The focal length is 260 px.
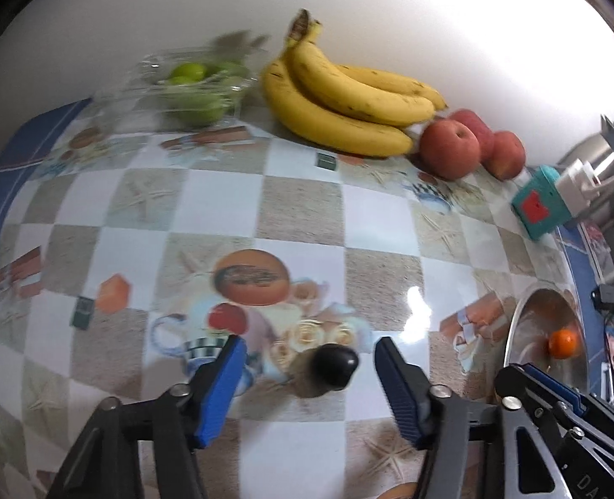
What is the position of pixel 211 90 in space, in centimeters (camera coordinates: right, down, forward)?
(-9.0, -15.3, 20.0)

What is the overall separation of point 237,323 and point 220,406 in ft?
0.273

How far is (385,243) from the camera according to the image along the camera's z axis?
20.1cm

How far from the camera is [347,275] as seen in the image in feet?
0.600

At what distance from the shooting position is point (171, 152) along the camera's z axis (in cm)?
21.1

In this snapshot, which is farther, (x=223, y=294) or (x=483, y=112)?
(x=483, y=112)

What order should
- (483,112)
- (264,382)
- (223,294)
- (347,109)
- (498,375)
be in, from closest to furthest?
(498,375) < (264,382) < (223,294) < (347,109) < (483,112)

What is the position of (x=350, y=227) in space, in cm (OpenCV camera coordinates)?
(3.4, -1.8, 20.1)

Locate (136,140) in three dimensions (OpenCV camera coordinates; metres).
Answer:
(-0.183, -0.123, 0.217)

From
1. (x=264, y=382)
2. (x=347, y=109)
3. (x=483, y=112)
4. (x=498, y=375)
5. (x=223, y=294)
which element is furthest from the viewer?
(x=483, y=112)

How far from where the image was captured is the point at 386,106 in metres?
0.213

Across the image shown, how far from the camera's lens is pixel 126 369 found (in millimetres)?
124

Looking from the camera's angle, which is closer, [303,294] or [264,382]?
[264,382]

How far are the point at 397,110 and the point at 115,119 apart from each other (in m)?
0.323

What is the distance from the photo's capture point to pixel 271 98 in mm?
222

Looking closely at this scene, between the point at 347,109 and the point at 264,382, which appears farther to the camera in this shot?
the point at 347,109

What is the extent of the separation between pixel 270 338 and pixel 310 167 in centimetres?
15.1

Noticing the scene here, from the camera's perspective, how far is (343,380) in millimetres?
132

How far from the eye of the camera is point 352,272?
0.184 meters

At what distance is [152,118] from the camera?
0.239 metres

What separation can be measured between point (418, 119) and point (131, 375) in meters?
0.332

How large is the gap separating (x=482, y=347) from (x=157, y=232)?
0.285 m

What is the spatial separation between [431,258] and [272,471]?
0.203 meters
